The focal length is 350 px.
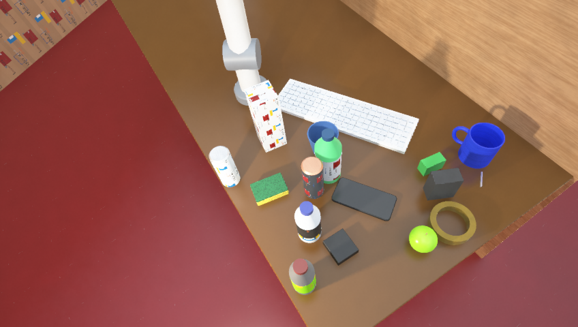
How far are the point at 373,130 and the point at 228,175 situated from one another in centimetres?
43.7

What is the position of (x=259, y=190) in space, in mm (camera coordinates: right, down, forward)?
(-79, 72, 928)

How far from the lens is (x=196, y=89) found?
1196mm

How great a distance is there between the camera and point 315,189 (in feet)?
2.886

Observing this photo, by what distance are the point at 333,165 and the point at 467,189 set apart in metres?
0.356

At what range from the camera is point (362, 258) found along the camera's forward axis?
0.831m

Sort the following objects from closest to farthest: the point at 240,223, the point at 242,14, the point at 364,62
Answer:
the point at 242,14 < the point at 364,62 < the point at 240,223

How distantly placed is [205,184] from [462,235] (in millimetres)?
1273

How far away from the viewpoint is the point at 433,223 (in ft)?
2.738

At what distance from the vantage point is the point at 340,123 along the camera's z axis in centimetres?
103.3

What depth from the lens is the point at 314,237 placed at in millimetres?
840

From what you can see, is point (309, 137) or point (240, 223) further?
point (240, 223)

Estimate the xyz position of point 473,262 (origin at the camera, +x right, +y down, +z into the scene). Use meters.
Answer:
(0.766, 0.412, 1.440)

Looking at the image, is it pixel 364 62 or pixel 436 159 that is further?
pixel 364 62

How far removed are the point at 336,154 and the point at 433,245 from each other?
0.991ft

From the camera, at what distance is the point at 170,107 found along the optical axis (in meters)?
2.091

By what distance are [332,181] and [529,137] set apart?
55.0cm

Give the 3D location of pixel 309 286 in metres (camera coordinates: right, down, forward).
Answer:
(0.043, 0.264, 0.744)

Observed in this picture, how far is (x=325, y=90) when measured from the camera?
1.114 meters

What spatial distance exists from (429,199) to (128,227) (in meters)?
1.411

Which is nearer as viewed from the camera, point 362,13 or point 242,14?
point 242,14

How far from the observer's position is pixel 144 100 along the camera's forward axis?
214.5 cm

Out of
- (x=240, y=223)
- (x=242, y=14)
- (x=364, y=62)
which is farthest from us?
(x=240, y=223)
